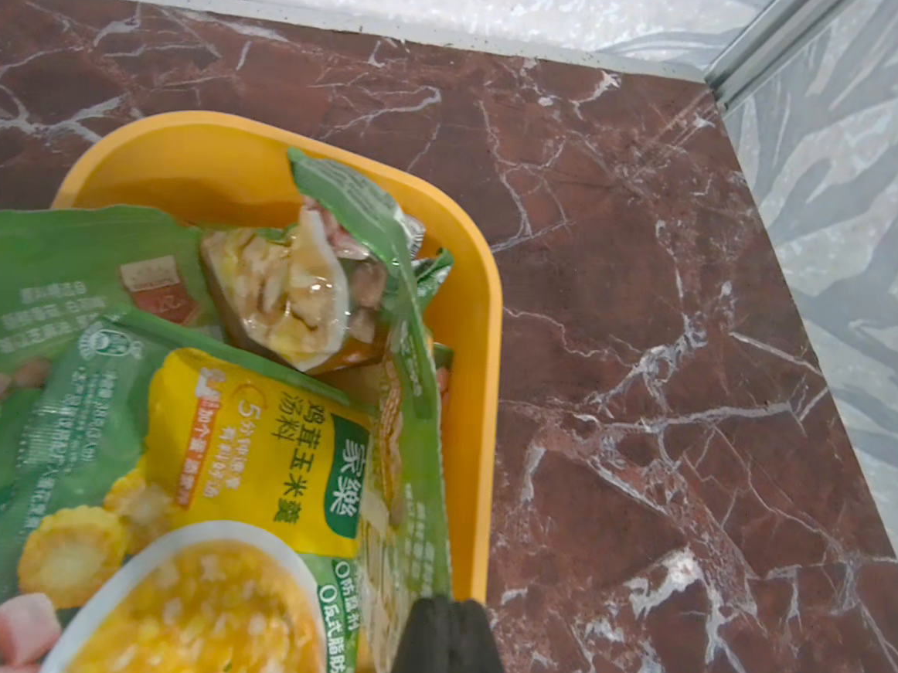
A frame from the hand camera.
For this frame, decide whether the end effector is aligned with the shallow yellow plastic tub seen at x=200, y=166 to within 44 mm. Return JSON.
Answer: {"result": false}
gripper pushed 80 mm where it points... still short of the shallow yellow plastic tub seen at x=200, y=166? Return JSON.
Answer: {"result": true}
